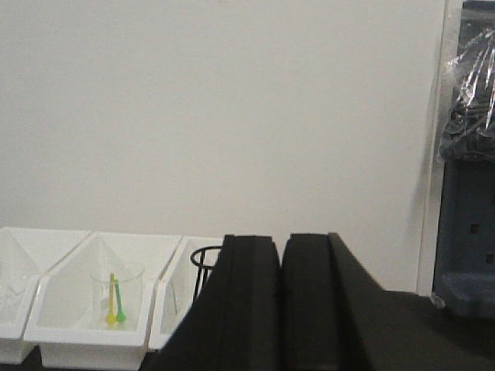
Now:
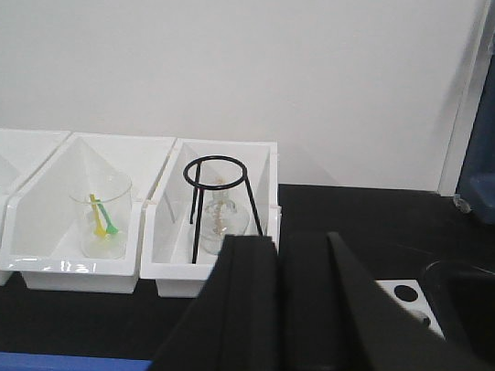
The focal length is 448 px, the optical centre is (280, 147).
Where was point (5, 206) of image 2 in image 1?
[37, 283]
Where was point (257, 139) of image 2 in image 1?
hidden
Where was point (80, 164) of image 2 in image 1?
[96, 259]
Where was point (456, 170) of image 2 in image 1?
[429, 270]
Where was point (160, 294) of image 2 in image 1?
out of view
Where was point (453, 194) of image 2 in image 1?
[429, 293]
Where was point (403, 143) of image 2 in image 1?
[381, 244]
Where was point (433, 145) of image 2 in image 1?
[406, 247]
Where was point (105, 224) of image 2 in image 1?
[116, 310]
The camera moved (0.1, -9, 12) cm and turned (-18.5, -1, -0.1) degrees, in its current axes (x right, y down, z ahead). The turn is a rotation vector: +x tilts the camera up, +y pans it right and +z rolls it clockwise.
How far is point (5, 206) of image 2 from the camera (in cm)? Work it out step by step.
Same point in image 1: (37, 283)
Lens distortion: small
With the camera's turn undone = (37, 283) rotated by (18.5, 1, 0.1) degrees = (57, 133)
Parallax in y = 133 − 206 = -73 px
Pixels from centre = 133 − 147 = -14 px
Depth = (focal length × move down − pixels from centre × move ahead) ÷ parallax = (448 × (-9) − (-14) × 12) ÷ (-73) = (-4032 − (-168)) ÷ (-73) = -3864 ÷ (-73) = 52.9 cm
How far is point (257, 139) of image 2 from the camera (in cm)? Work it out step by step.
Same point in image 1: hidden, so can't triangulate
Estimated depth ≈ 76.2 cm
